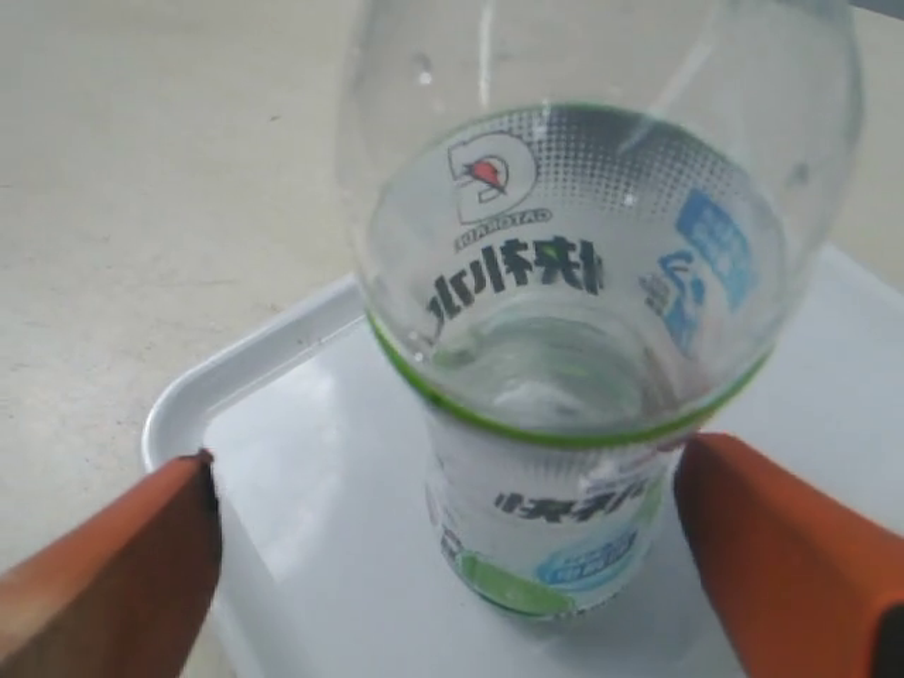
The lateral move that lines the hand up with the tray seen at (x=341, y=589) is 3 cm to the left.
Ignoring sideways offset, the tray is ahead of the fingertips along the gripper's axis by 8 cm.
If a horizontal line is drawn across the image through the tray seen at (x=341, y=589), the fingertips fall above it.
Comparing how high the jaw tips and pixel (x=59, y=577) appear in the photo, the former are higher.
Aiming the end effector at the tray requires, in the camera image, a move down.
